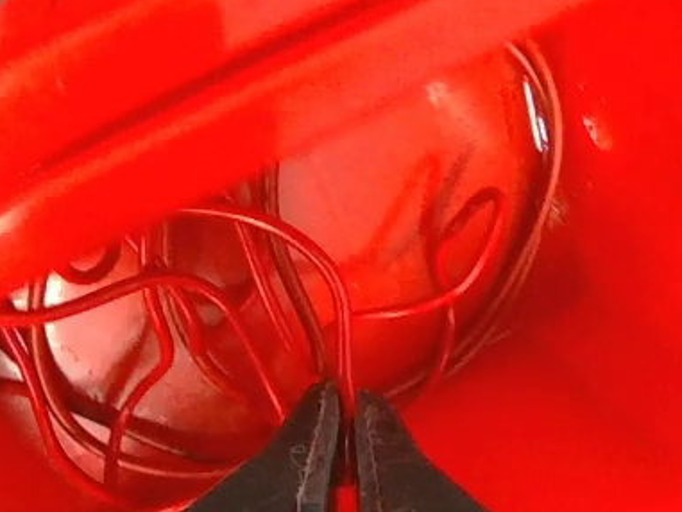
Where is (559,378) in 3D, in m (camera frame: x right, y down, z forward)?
(0.052, 0.029, 0.182)

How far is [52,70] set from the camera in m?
0.08

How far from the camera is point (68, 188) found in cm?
8.3

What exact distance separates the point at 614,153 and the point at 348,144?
0.06 m

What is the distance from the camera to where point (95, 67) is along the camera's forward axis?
8.1 cm

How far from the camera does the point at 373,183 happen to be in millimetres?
180

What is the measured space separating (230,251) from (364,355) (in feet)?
0.14

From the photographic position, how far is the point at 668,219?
6.21 inches

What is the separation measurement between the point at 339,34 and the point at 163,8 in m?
0.02

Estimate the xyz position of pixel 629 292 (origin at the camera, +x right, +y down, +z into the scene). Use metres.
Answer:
(0.068, 0.009, 0.180)

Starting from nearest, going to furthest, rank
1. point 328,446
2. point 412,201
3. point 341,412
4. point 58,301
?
point 328,446
point 341,412
point 58,301
point 412,201

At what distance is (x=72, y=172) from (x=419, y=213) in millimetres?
114

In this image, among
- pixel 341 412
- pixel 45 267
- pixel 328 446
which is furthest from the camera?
pixel 341 412

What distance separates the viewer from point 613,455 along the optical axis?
16.1cm

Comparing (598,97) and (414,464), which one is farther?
(598,97)

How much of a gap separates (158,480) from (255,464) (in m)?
0.09

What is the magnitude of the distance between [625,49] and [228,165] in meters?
0.10

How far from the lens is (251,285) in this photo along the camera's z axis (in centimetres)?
17.7

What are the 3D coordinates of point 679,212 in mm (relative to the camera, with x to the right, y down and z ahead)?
(68, -9, 154)

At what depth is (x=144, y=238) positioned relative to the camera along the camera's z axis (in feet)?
0.54

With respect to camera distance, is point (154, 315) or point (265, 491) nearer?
point (265, 491)

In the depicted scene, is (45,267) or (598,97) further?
(598,97)

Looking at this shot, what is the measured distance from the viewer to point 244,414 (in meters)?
0.19
